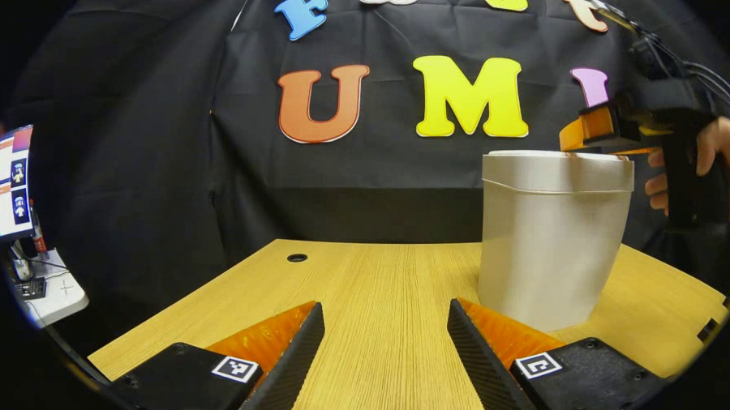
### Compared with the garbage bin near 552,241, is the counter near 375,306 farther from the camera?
Yes.

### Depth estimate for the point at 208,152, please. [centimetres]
Maybe 76.2 centimetres.

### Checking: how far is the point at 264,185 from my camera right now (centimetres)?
Roughly 76.9 centimetres from the viewpoint.

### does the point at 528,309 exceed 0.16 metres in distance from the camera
Yes.

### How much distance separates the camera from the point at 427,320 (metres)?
Close to 0.351 metres.

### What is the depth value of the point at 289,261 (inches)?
It's roughly 24.1 inches from the lens.

